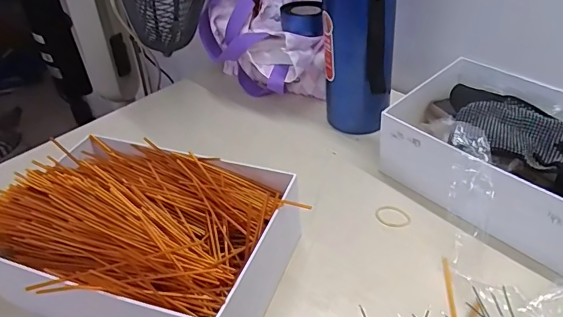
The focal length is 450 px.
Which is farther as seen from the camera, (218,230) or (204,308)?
(218,230)

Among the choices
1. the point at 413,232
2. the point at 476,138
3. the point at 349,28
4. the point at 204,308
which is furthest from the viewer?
the point at 349,28

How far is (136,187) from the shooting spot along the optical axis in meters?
0.396

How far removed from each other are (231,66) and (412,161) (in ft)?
1.137

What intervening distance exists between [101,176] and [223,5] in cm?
29.2

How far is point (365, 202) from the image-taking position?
460 millimetres

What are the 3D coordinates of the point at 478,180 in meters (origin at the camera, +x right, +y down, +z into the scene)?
(0.168, 0.019, 0.371)

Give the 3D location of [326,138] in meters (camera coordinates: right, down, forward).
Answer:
(0.056, -0.025, 0.547)

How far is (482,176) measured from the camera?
370 millimetres

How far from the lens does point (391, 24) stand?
1.572 ft

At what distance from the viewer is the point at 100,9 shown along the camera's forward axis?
67.4 centimetres

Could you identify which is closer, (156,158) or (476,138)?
(476,138)

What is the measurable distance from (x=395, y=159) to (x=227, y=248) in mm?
191

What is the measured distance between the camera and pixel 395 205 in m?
0.452

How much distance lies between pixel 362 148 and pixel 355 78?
3.34 inches

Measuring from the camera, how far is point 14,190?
1.295 feet

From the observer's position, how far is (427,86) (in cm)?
51.8

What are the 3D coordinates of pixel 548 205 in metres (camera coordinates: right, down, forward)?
(0.216, 0.039, 0.351)

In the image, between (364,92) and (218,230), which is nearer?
(218,230)

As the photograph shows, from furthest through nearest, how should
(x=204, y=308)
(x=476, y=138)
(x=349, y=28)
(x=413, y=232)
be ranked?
(x=349, y=28), (x=413, y=232), (x=476, y=138), (x=204, y=308)

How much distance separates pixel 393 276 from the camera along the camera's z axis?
39.2 cm

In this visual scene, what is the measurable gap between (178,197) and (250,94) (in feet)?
0.888

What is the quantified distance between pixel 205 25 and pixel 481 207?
1.363ft
